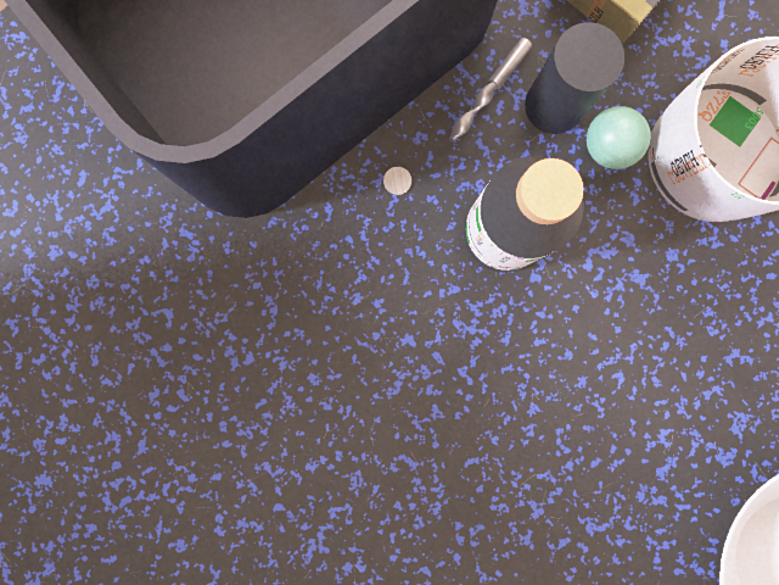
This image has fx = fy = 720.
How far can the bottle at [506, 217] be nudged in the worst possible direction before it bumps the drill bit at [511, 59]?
1.6 in
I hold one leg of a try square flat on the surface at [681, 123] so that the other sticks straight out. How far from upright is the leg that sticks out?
89°
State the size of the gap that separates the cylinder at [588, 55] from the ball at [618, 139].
0.3 in
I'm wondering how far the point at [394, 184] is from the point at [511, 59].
4.5 in
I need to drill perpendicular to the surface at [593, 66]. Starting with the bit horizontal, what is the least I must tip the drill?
90°
